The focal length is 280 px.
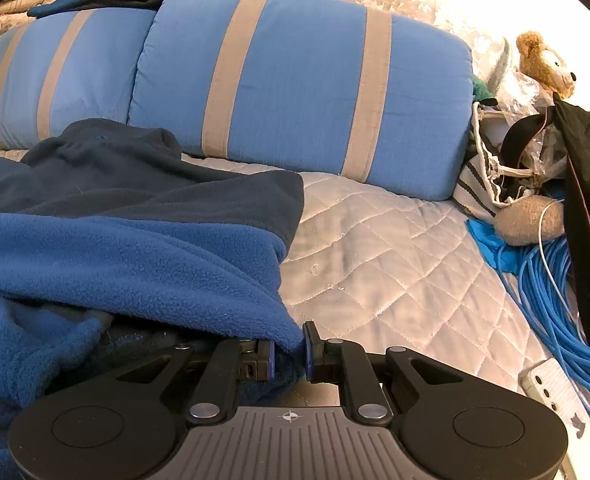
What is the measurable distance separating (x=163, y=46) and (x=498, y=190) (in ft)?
1.942

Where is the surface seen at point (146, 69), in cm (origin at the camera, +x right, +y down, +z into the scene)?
(-25.1, -29.9, 37.9)

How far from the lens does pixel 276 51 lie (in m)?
0.366

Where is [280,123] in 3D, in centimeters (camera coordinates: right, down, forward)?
(-2.1, -17.3, 39.8)

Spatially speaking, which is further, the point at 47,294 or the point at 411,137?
the point at 411,137

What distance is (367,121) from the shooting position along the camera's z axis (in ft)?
1.282

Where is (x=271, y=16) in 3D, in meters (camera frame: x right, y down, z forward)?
(-0.035, -0.360, 0.353)

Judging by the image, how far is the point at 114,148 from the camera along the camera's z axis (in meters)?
0.294

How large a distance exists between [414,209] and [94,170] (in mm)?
433

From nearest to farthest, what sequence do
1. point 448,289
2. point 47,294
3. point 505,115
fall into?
point 47,294 → point 448,289 → point 505,115

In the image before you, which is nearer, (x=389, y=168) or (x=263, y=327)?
(x=263, y=327)

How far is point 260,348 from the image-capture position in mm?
95

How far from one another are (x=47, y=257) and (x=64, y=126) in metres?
0.487

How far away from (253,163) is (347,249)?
0.236 metres

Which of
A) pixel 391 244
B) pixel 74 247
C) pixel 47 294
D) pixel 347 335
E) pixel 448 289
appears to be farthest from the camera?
pixel 391 244

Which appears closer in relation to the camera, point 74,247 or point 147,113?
point 74,247

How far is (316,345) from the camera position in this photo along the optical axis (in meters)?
0.100

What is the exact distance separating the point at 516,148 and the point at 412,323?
365 mm

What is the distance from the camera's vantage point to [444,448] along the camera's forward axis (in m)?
0.037

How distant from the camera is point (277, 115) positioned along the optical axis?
39.4 centimetres

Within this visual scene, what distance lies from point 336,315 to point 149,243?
0.434 ft

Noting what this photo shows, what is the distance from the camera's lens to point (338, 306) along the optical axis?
202 millimetres

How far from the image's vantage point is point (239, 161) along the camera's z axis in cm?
43.1
